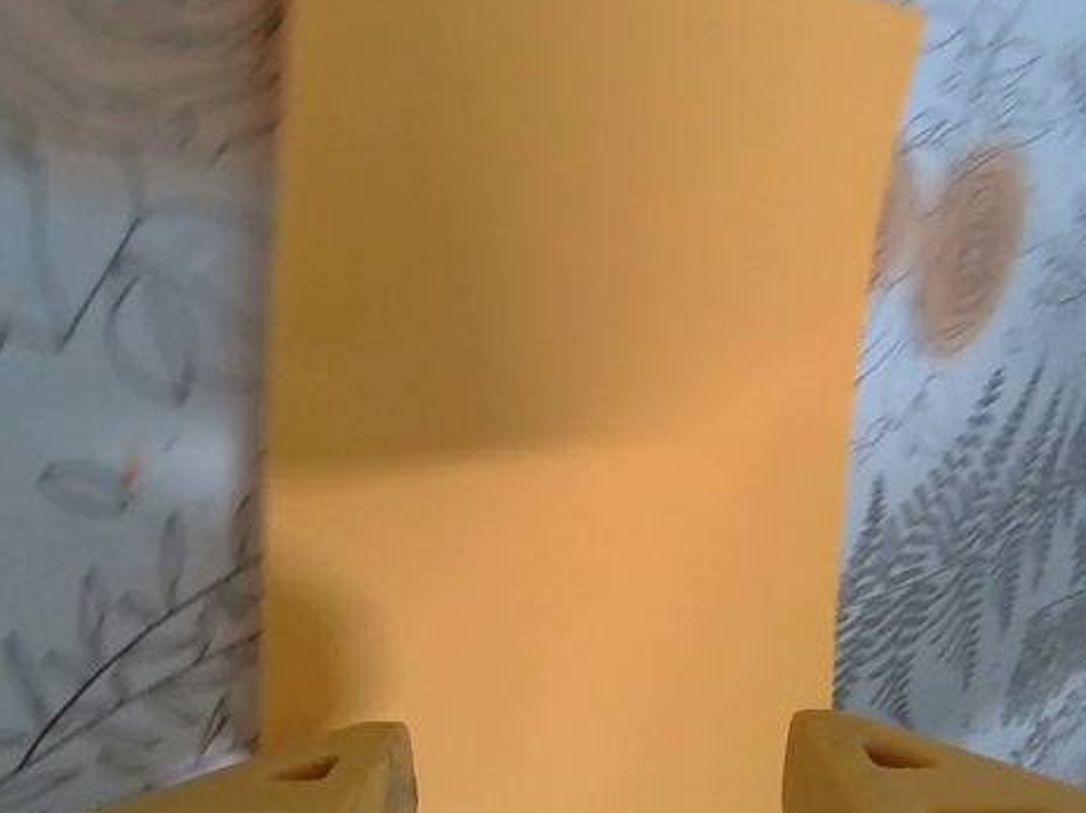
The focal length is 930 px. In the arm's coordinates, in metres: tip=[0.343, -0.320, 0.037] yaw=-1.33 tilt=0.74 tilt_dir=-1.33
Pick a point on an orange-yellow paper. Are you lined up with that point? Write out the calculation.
Orange-yellow paper: pixel (586, 139)
Spot straight below the gripper: (461, 649)
Offset right in the picture ~ 0.022 m
Offset up in the picture ~ 0.055 m
Picture right, in the arm's axes = (cos(yaw), sin(yaw)) = (cos(-1.33), sin(-1.33)) = (0.238, -0.971)
Picture up, in the arm's axes = (-sin(yaw), cos(yaw)) = (0.971, 0.238)
Move = offset right * picture right + offset up * picture up = 0.022 * (0.238, -0.971) + 0.055 * (0.971, 0.238) = (0.059, -0.008) m
Goal = tip + move = (0.343, -0.320) + (0.059, -0.008) = (0.402, -0.328) m
Length of the move = sqrt(0.059**2 + (-0.008)**2) = 0.060 m
Lined up (within 0.02 m)? 0.060 >= 0.02, so no
